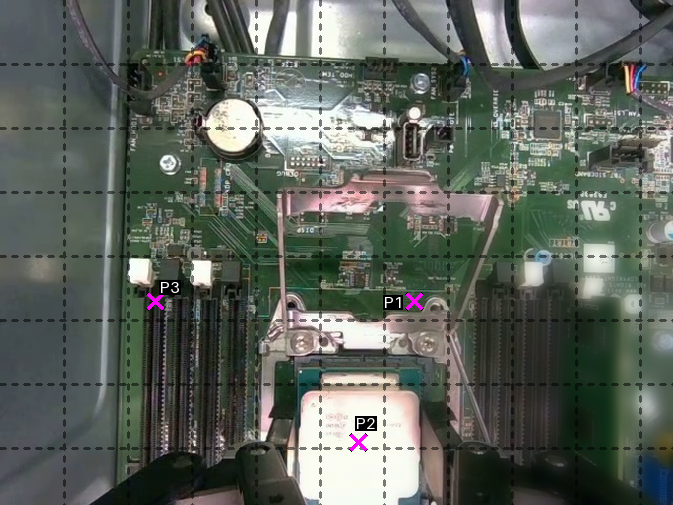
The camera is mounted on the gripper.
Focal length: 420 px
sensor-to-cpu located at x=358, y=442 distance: 145 mm
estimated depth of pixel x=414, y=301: 162 mm
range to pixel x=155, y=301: 152 mm
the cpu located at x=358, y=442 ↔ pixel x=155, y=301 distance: 89 mm
